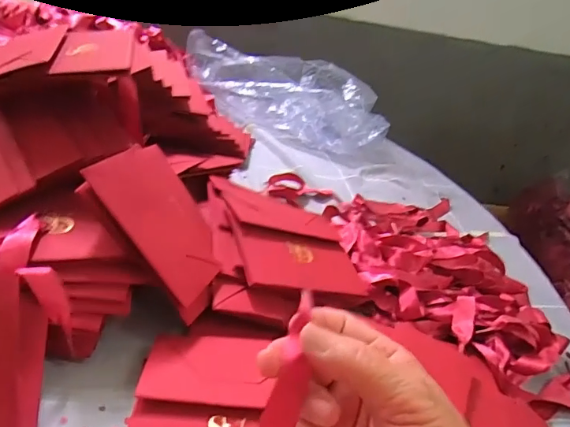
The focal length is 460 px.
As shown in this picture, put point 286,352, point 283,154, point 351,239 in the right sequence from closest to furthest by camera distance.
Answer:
point 286,352
point 351,239
point 283,154

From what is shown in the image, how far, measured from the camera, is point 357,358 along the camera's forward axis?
209mm

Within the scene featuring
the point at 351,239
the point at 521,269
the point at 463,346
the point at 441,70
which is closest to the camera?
the point at 463,346

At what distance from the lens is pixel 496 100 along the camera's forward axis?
1731 mm

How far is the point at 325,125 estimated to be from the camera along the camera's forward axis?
0.912 metres

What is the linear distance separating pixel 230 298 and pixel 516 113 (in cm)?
163.3

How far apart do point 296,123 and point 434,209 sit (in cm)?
31.2

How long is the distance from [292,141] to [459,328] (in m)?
0.532

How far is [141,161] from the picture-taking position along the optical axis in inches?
17.33

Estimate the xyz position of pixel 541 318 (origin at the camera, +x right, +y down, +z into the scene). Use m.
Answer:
(0.272, 0.112, 0.510)

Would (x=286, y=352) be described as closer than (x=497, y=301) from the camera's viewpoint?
Yes

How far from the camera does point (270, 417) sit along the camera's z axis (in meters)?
0.215

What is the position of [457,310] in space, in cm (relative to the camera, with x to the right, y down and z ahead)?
(18.1, 10.2, 49.8)

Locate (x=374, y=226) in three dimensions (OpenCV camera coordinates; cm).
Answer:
(12.8, 1.9, 67.1)

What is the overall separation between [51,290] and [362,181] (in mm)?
588

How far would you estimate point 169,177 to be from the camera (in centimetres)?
47.5

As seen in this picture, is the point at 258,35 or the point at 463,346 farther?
the point at 258,35

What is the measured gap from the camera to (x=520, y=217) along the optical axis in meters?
1.481

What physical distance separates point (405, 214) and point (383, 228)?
0.084 meters

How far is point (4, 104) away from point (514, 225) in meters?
1.434

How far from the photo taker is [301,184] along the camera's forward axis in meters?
0.724

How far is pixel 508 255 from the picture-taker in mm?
723

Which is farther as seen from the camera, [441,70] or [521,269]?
[441,70]
